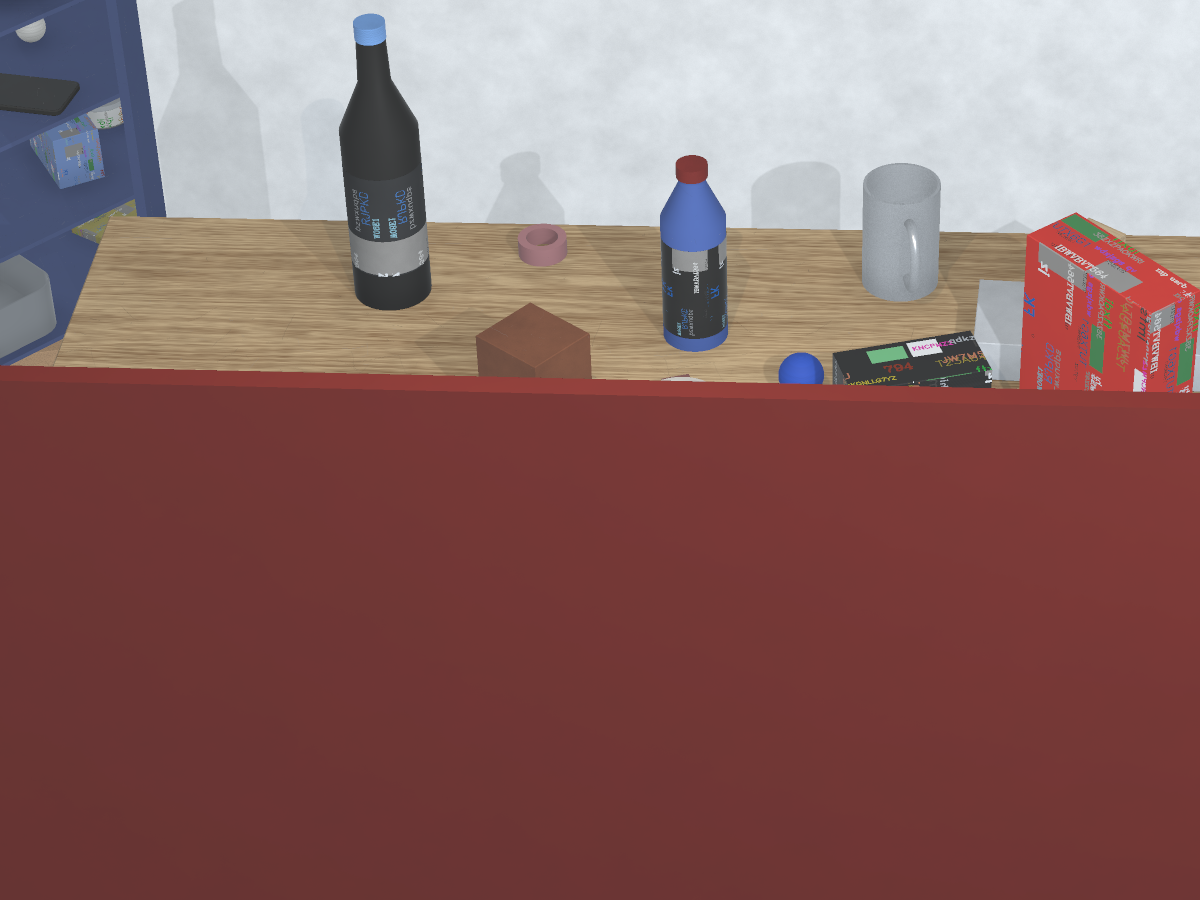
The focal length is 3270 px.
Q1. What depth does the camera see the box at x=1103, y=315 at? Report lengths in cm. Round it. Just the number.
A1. 285

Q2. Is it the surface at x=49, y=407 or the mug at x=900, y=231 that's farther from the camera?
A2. mug at x=900, y=231

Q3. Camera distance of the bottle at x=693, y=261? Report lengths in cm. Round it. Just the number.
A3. 306

